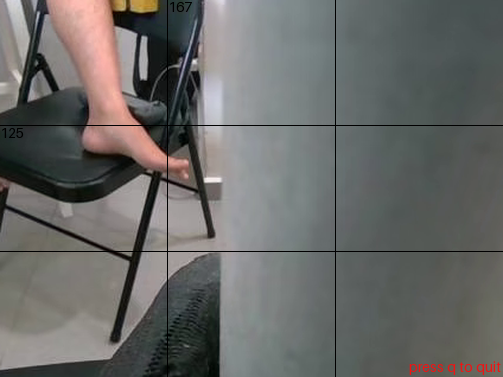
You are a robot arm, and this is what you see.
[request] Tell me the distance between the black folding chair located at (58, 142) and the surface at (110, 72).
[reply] 187 millimeters
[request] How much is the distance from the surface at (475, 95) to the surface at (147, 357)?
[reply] 49 millimeters
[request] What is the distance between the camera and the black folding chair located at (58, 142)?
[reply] 967 millimeters
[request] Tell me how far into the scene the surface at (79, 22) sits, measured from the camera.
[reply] 873 millimeters
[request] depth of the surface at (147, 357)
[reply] 61 millimeters
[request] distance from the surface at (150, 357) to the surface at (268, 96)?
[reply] 36 millimeters
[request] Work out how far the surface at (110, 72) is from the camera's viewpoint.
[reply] 891 millimeters
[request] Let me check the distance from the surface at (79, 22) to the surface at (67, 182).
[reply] 279 millimeters
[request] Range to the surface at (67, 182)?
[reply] 878 millimeters
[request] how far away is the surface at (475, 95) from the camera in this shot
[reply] 40 millimeters
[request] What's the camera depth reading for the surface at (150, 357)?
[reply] 61 millimeters
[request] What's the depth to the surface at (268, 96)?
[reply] 48 millimeters
